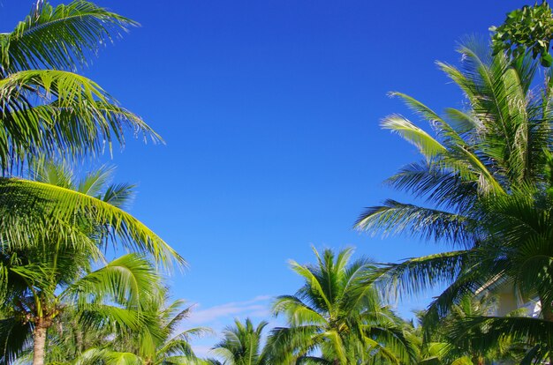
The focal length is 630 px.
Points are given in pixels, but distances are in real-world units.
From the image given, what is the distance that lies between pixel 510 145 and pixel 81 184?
8665mm

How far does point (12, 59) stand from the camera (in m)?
6.73

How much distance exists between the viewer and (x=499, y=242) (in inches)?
400

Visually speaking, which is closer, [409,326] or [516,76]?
[516,76]

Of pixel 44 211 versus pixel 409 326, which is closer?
pixel 44 211

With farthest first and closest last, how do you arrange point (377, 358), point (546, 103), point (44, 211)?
point (377, 358)
point (546, 103)
point (44, 211)

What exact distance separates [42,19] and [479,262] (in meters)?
7.61

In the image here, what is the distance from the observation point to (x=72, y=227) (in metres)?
7.90

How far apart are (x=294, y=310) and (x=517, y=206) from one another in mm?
12218

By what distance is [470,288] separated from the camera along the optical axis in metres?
11.6

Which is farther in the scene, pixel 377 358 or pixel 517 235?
pixel 377 358

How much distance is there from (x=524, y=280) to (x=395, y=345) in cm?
1167

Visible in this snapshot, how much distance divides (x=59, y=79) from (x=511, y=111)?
879 centimetres

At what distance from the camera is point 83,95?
6883 millimetres

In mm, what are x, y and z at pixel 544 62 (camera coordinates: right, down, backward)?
(1809, -814, -4227)

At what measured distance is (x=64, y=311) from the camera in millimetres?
13008

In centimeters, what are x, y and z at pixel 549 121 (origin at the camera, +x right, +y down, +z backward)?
(504, -113, -1158)

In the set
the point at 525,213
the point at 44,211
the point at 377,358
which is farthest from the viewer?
the point at 377,358

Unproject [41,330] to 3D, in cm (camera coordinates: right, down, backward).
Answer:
(-466, 293, -1239)

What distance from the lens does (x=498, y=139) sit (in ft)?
39.4

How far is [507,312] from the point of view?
2350 centimetres

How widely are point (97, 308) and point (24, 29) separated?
7390 mm

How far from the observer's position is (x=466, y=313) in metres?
24.3
